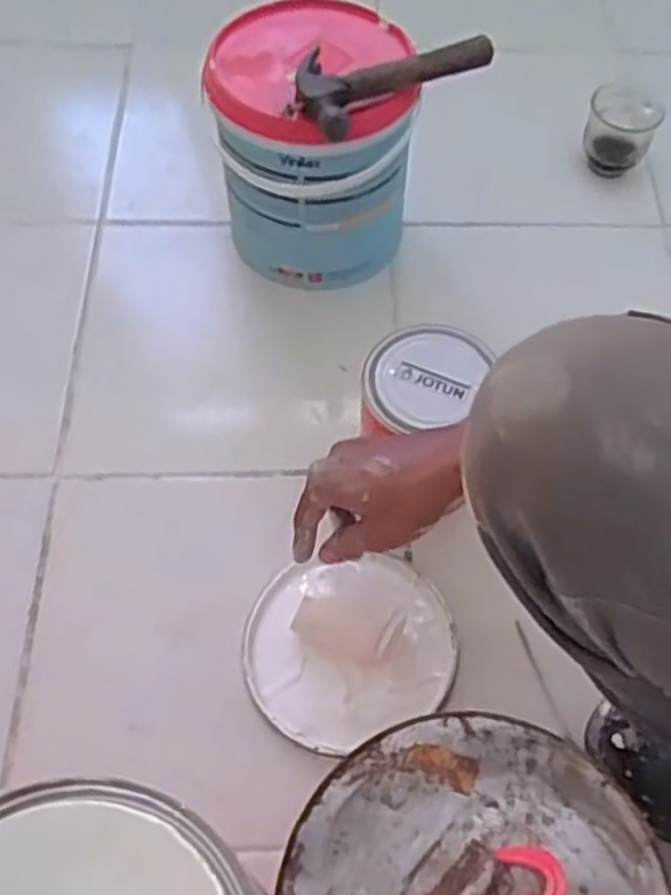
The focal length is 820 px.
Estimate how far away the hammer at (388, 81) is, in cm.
67.3
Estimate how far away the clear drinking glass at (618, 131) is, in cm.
92.3
